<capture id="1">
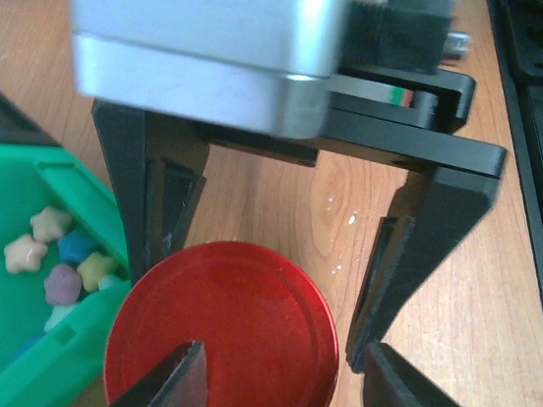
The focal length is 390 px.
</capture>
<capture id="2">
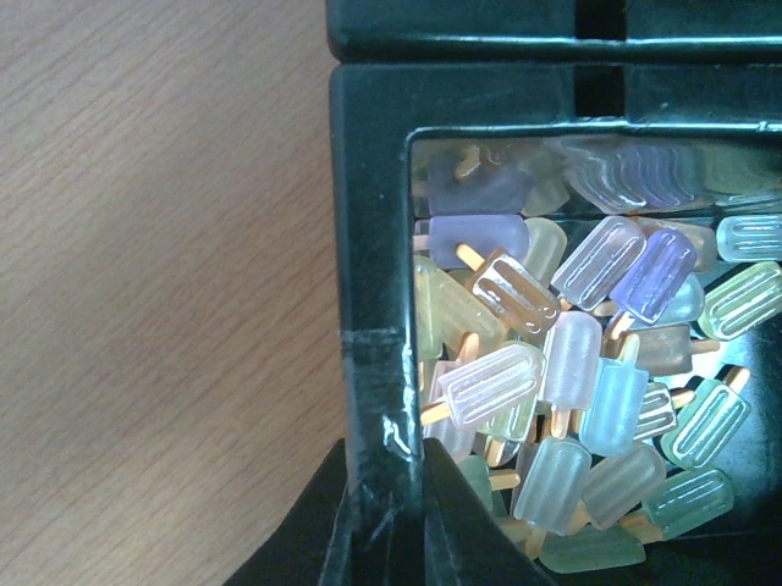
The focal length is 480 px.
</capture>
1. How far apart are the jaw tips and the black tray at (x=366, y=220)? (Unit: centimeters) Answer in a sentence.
From the fingertips, the distance to the black tray at (x=366, y=220) comes to 5.7 centimeters.
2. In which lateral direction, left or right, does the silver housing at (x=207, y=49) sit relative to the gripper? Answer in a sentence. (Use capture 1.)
Relative to my fingers, the silver housing at (x=207, y=49) is on my left.
